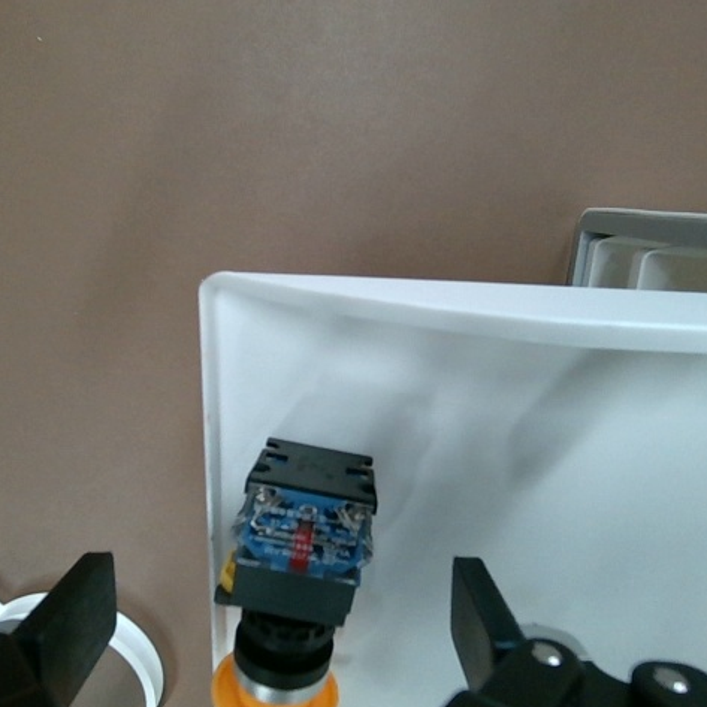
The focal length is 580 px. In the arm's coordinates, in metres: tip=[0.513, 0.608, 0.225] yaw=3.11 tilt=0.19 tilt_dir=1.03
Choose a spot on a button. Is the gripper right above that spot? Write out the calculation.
Button: at (301, 546)
Spot straight below the gripper: (288, 571)
Offset right in the image ≈ 0.005 m
Offset up in the image ≈ 0.016 m
Image right, in the arm's axes = (cos(yaw), sin(yaw)) = (cos(3.11), sin(3.11)) = (-1.000, 0.032)
Image up, in the arm's axes = (-sin(yaw), cos(yaw)) = (-0.032, -1.000)
Move = offset right × image right + offset up × image up = 0.005 × (-1.000, 0.032) + 0.016 × (-0.032, -1.000) = (-0.006, -0.016) m
Target = tip + move = (0.513, 0.608) + (-0.006, -0.016) = (0.507, 0.592) m
Length of the move = √((-0.006)² + (-0.016)²) = 0.017 m
Lined up (within 0.02 m)? 0.017 < 0.02, so yes
